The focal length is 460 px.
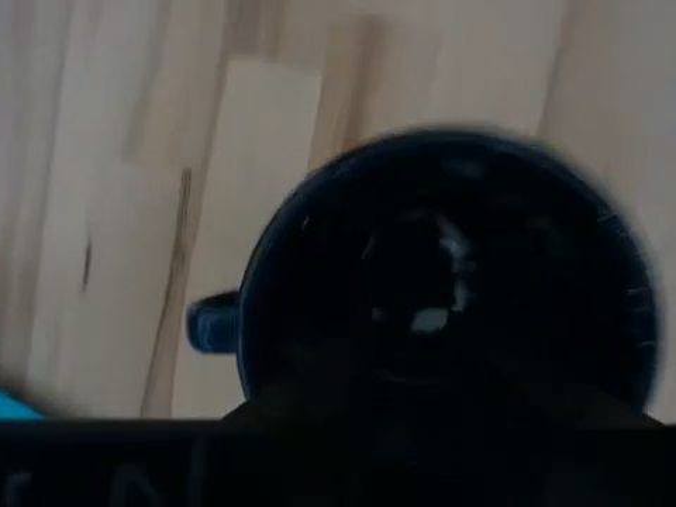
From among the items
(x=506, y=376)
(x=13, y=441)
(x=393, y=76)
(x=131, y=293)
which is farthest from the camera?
(x=131, y=293)

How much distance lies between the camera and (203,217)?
202 millimetres

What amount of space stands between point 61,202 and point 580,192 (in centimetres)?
20.7

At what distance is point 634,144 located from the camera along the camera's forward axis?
0.178 meters

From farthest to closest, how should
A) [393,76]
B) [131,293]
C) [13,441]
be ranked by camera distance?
[131,293]
[393,76]
[13,441]

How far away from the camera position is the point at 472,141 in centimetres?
10.4

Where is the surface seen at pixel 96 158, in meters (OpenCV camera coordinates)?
(-0.104, -0.041, 0.206)

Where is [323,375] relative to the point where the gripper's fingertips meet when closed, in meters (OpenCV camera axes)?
(-0.021, -0.001, -0.036)

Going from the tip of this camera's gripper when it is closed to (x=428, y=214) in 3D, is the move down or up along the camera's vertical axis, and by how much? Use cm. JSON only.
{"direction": "up", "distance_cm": 3.2}

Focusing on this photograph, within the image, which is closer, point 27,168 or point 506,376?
point 506,376

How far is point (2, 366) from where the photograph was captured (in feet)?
0.717

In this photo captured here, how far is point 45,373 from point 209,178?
11.8cm

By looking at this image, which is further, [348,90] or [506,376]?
[348,90]

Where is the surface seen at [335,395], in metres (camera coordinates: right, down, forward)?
(0.000, 0.021, 0.067)

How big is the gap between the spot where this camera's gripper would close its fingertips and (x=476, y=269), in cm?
4.2

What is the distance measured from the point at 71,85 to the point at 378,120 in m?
0.133

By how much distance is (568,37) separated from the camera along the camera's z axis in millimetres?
178

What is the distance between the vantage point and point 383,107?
18.9 centimetres

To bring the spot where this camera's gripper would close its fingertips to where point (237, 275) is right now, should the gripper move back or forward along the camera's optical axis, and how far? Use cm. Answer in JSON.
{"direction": "forward", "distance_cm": 9.4}

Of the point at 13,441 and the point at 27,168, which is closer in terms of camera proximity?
the point at 13,441

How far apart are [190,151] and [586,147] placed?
16.6 cm

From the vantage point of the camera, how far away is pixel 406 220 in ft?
0.458

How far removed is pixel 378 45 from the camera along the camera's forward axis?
18.8cm

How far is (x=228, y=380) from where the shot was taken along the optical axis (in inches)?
8.12

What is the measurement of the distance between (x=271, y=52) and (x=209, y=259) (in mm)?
91

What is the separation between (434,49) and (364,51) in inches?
1.14

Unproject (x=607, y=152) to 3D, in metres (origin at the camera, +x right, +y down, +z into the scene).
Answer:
(0.112, -0.042, 0.180)
